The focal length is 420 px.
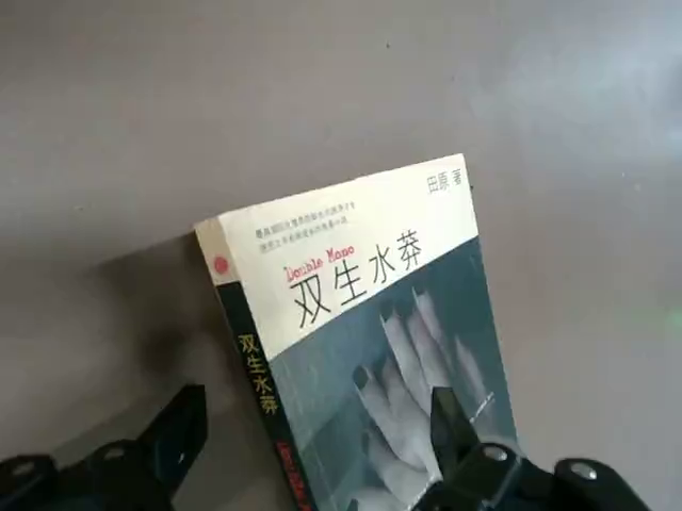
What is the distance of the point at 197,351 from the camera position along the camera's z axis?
16.0cm

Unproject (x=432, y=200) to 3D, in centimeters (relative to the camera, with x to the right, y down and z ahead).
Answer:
(4.6, -3.2, 21.5)

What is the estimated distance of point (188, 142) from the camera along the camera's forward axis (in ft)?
0.52

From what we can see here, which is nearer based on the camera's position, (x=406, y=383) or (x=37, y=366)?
(x=37, y=366)

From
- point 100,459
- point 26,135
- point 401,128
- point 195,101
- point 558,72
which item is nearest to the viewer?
point 100,459

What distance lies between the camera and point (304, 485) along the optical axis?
0.14m

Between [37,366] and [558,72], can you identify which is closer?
[37,366]

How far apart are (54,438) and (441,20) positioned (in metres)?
0.28

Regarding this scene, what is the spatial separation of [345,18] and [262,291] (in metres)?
0.15

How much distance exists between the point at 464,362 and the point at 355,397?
0.293ft

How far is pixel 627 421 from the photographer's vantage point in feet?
1.41

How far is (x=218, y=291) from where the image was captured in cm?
13.5

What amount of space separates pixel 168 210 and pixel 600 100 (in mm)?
422

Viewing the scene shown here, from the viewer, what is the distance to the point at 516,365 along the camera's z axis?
30.0 centimetres

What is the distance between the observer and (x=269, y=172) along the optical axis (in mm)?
180

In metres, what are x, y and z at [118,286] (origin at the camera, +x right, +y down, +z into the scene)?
(-0.078, 0.009, 0.144)

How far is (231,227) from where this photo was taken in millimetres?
130

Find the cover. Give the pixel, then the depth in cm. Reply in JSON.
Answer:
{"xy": [362, 289], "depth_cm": 17.4}
